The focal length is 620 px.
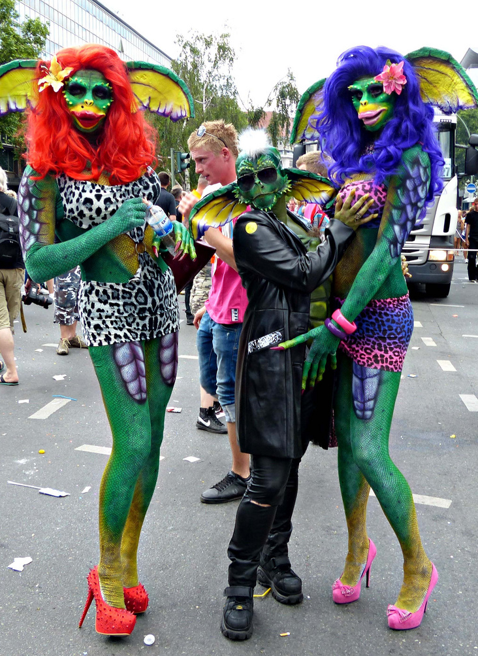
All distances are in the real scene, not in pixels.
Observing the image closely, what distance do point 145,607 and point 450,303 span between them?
1042 cm

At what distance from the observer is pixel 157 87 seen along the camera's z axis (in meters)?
2.63

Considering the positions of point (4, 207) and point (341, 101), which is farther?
point (4, 207)

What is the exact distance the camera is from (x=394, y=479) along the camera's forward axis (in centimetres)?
245

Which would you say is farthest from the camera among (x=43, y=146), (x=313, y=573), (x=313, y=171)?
(x=313, y=171)

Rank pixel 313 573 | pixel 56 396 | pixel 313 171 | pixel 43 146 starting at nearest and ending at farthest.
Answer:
pixel 43 146, pixel 313 573, pixel 313 171, pixel 56 396

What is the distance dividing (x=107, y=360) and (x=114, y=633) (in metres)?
1.04

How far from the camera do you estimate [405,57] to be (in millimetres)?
2489

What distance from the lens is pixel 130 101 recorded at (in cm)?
243

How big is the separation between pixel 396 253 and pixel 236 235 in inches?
23.5

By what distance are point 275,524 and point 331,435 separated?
48 cm

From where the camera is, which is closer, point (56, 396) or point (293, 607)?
point (293, 607)

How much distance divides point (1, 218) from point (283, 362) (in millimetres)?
4508

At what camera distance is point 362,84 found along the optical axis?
239cm

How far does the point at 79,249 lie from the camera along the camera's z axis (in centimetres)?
225

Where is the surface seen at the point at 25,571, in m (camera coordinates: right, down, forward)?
(-1.00, 1.13, 2.90)

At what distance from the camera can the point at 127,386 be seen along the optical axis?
2.39m

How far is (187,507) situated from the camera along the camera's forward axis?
142 inches

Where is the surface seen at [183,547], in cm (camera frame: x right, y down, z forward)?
(-28, 111, 316)

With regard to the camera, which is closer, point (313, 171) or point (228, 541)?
point (228, 541)

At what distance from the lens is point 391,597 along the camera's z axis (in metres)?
2.74

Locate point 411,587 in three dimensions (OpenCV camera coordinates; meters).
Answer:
(0.69, 1.05, 2.51)

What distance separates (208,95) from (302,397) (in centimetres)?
3395
